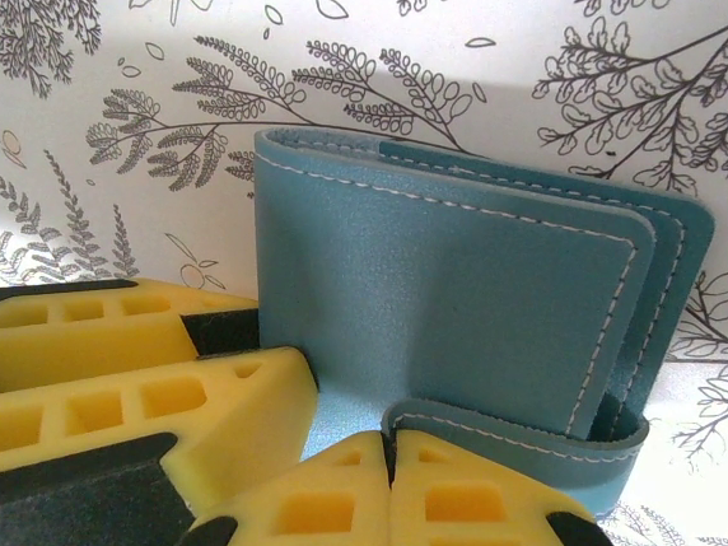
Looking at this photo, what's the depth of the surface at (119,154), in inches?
The surface at (119,154) sits about 5 inches away.
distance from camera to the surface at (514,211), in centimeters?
That's 7 centimeters.
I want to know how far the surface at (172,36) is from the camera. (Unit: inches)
Somewhere near 4 inches.
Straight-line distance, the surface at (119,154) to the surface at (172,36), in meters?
Around 0.04 meters, point to point.
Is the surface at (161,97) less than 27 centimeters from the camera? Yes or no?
Yes
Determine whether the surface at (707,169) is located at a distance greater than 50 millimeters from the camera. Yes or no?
Yes
